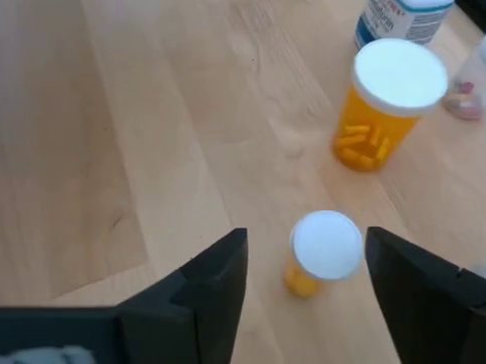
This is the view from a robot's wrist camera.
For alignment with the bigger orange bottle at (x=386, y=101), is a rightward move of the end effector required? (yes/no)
yes
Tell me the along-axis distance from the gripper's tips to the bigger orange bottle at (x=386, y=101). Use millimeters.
52 mm
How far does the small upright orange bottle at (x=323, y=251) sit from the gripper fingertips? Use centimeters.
1.0 cm
